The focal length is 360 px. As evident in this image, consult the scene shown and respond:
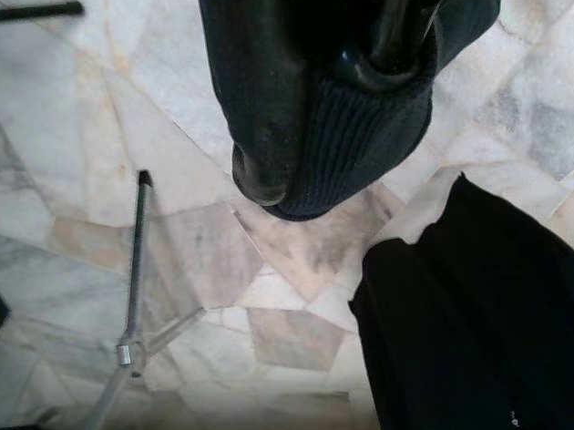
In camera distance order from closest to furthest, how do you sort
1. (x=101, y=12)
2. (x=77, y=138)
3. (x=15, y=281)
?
(x=101, y=12), (x=77, y=138), (x=15, y=281)

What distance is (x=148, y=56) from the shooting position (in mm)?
662

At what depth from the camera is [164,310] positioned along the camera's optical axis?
98.1cm

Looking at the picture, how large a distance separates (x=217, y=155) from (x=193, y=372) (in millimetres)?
720

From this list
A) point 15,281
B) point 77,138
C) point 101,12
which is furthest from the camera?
point 15,281

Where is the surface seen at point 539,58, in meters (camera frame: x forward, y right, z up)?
(0.640, 0.446, 0.275)

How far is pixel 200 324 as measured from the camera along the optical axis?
3.306 ft

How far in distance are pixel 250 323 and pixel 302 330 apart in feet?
0.476

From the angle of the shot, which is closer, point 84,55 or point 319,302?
point 84,55

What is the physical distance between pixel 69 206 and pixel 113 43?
39.4cm

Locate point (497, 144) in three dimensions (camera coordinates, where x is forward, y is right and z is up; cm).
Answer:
(71.7, 41.6, 14.0)

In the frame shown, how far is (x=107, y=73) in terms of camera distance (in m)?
0.681

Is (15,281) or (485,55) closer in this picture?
(485,55)

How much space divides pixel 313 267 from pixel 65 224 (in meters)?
0.604

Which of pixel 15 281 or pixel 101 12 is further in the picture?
pixel 15 281

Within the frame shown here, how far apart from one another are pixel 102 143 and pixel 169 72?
218 millimetres

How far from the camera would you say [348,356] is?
106.2cm

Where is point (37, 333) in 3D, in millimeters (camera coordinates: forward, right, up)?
(1041, -717, -343)

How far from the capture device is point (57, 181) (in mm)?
816

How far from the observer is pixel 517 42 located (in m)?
0.629

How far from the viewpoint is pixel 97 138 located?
2.478 feet

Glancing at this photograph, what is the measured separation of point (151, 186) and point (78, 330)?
1.780 ft

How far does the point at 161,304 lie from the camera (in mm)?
972
